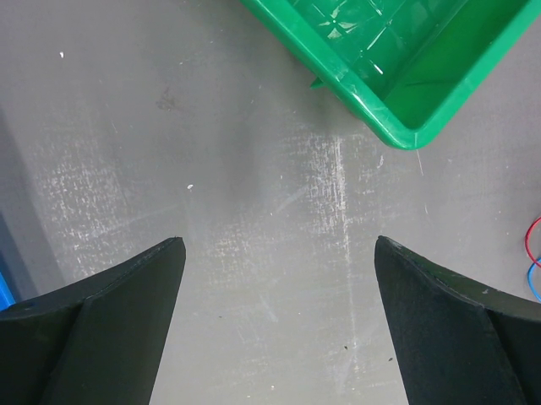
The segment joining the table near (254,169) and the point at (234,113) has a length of 4.0 cm.
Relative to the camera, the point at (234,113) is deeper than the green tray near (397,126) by 4.3 cm.
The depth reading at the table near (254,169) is 23.0 cm.
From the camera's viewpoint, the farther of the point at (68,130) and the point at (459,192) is the point at (459,192).
